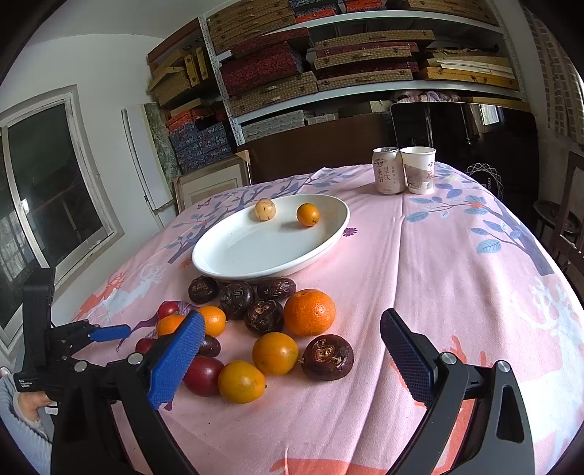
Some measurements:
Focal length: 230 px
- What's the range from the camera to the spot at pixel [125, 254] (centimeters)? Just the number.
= 115.8
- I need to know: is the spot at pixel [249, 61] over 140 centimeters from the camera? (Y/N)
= N
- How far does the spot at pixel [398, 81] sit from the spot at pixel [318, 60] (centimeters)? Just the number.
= 43.7
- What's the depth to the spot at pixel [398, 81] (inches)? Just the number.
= 33.4
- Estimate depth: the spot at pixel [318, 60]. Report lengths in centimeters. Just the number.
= 88.4
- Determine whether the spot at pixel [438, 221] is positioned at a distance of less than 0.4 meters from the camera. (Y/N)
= Y
